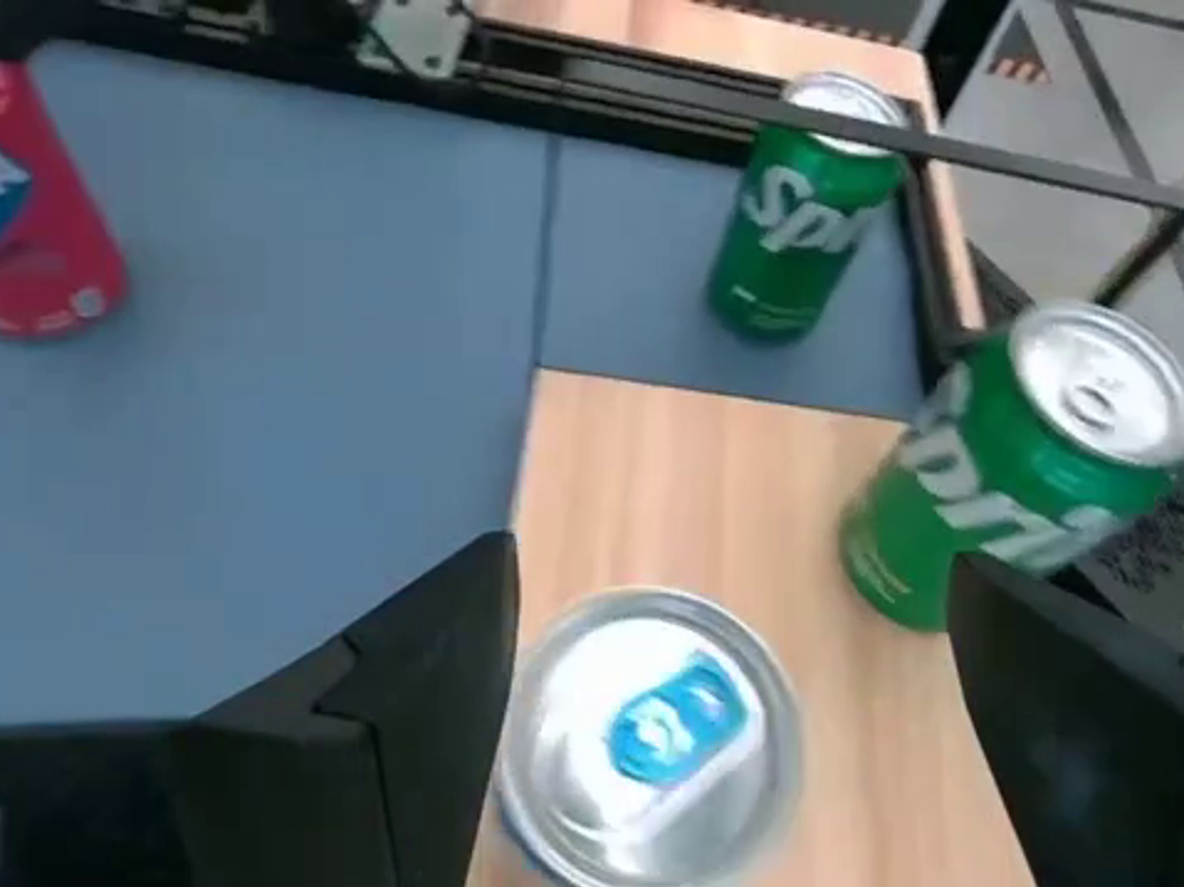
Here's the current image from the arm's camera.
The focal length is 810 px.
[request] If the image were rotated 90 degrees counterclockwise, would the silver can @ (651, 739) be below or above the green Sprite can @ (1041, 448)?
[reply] below
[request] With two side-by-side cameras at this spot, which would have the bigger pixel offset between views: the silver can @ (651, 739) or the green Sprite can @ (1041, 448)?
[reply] the silver can
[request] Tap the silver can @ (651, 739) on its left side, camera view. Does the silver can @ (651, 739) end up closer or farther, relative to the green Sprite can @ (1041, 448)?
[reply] closer
